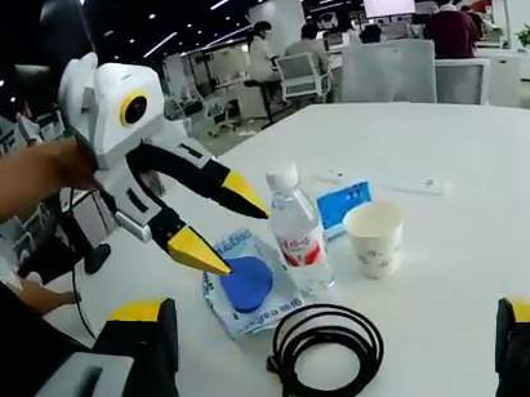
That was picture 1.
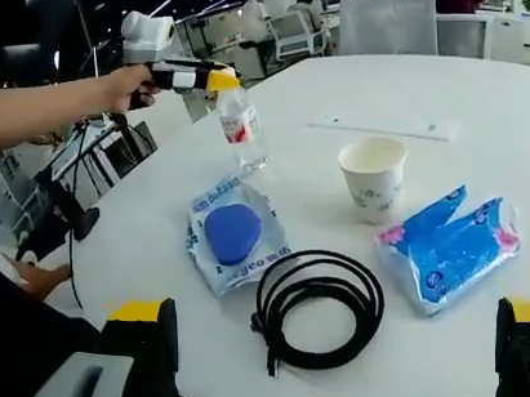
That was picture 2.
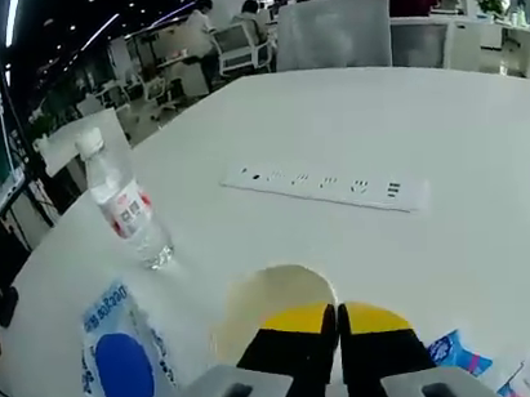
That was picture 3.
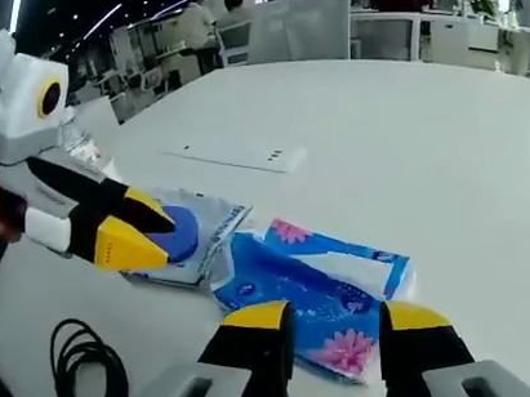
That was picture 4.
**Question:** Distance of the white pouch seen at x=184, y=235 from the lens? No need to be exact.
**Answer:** around 0.30 m

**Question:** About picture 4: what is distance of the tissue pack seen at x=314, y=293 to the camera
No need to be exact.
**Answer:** around 0.19 m

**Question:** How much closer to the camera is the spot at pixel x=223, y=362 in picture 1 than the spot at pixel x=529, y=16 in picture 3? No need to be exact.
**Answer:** 1.48 m

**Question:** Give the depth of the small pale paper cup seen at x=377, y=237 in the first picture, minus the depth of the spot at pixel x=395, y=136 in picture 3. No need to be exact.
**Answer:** -0.11 m

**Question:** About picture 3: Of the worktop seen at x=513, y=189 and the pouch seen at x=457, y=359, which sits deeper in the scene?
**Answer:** the worktop

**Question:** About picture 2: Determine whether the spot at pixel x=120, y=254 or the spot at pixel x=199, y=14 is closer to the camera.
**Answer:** the spot at pixel x=120, y=254

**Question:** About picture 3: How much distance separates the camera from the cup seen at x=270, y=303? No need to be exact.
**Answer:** around 0.16 m

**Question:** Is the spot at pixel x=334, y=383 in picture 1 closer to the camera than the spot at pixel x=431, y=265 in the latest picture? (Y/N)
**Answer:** N

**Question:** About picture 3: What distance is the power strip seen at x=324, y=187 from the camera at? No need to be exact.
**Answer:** around 0.35 m

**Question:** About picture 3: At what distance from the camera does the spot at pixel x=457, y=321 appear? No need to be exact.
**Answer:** around 0.17 m

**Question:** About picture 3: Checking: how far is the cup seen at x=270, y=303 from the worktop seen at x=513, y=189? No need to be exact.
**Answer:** around 0.32 m

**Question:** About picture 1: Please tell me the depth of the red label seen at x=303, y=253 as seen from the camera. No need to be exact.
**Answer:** around 0.31 m

